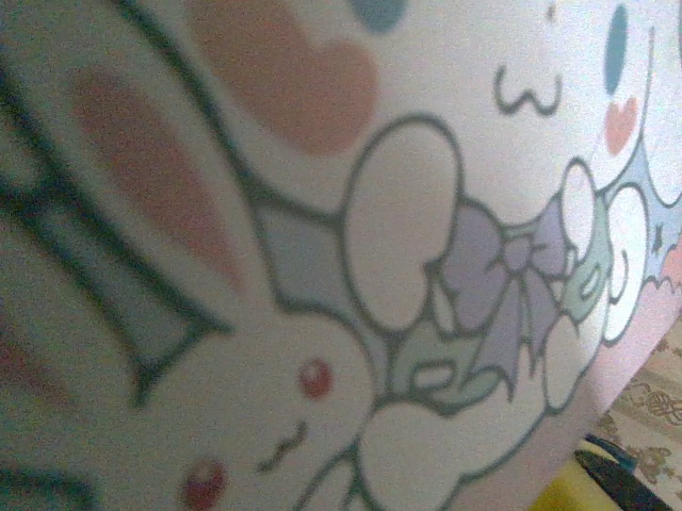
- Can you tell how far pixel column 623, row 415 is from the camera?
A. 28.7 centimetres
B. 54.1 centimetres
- B
